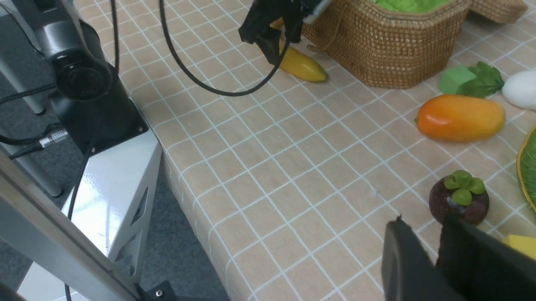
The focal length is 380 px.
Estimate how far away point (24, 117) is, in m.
1.704
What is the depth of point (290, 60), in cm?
61.6
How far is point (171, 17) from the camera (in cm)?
75.3
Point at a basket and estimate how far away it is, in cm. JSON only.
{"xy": [391, 46], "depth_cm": 53.2}
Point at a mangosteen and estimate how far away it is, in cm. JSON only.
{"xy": [458, 197], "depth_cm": 41.8}
